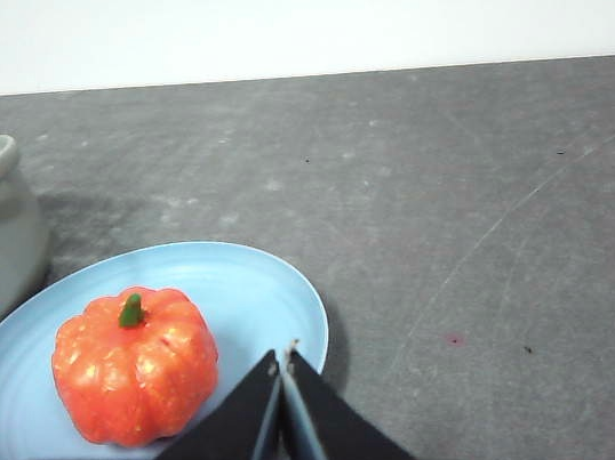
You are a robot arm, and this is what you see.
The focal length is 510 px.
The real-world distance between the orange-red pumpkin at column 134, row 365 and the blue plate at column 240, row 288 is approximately 12 centimetres.
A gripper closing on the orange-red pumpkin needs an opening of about 7 centimetres.
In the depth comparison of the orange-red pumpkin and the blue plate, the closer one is the orange-red pumpkin.
